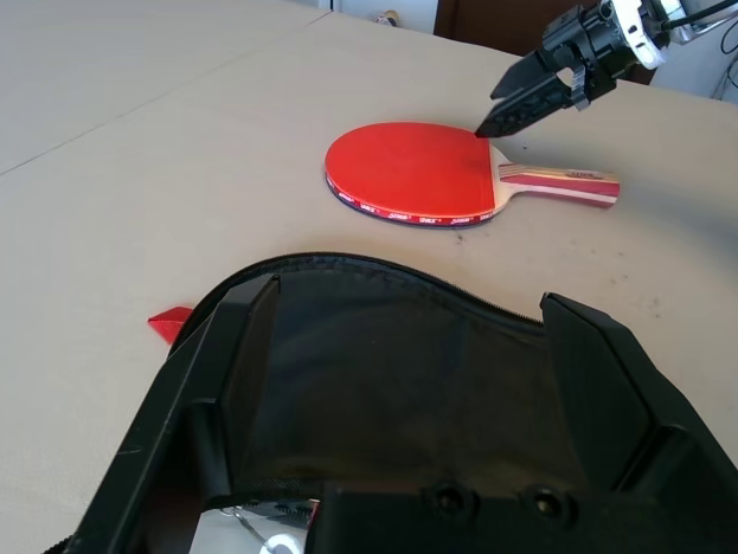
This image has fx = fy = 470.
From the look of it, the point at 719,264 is 0.342 m from the camera.
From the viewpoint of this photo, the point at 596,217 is 0.380 m away.
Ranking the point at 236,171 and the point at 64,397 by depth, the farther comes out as the point at 236,171.
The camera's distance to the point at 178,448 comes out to 0.074 m.
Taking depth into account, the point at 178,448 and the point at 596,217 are 0.382 m apart.
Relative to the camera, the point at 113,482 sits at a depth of 0.064 m.
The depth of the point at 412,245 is 0.345 m.
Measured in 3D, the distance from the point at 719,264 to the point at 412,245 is 0.228 m.
